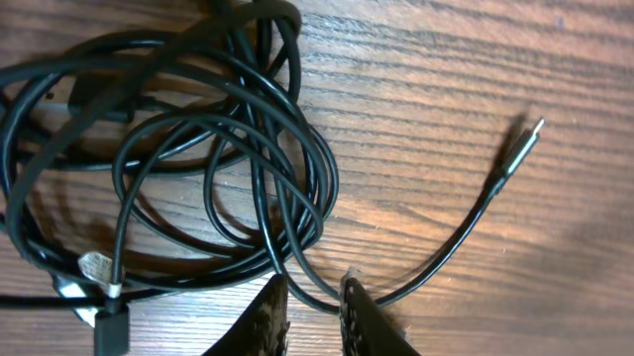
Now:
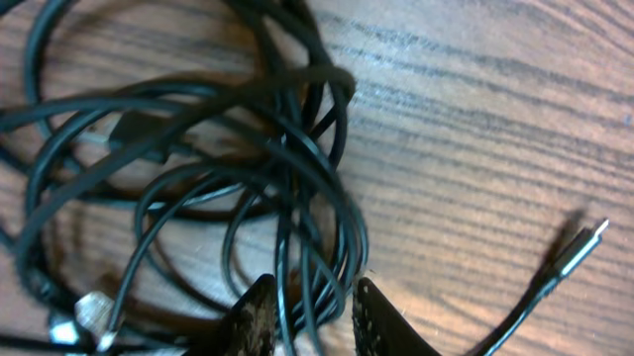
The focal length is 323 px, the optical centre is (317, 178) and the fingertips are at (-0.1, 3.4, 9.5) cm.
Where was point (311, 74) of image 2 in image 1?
[258, 12]
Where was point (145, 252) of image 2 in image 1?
[131, 209]
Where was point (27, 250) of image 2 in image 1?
[17, 224]
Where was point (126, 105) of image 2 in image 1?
[78, 66]
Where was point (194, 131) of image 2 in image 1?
[153, 84]
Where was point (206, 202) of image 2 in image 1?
[179, 152]
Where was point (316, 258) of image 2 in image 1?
[291, 190]
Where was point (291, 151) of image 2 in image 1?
[251, 92]
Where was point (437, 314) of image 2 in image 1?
[406, 224]
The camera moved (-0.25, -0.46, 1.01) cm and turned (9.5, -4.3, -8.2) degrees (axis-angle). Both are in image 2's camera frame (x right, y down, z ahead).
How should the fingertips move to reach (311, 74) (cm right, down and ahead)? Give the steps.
Match in image 1: (258, 12)
Lens distortion: small
Without the rotation = (258, 12) rotated by (-9.5, 4.3, 8.2) degrees = (305, 71)
Parallax in x = 305 − 311 = -6 px, too small to triangulate
Estimated depth ≈ 10.9 cm
Right of the camera = (x − centre x) × depth / focal length = (311 − 317) × 10.9 / 323 = -0.2 cm
Down from the camera = (y − centre y) × depth / focal length = (74 − 178) × 10.9 / 323 = -3.5 cm
From the fingertips = (right, down, depth) − fingertips = (-0.2, -3.5, 10.9) − (-0.1, 3.4, 9.5) = (-0.1, -6.9, 1.4) cm
Would the fingertips close on that exact spot? no
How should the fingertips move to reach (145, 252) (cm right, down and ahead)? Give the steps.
Match in image 1: (131, 209)
Lens distortion: small, but there's too little parallax to triangulate reliably
Estimated depth ≈ 12.0 cm
Right of the camera = (x − centre x) × depth / focal length = (145 − 317) × 12.0 / 323 = -6.4 cm
Down from the camera = (y − centre y) × depth / focal length = (252 − 178) × 12.0 / 323 = 2.7 cm
From the fingertips = (right, down, depth) − fingertips = (-6.4, 2.7, 12.0) − (-0.1, 3.4, 9.5) = (-6.3, -0.7, 2.5) cm
Would the fingertips close on that exact spot? no
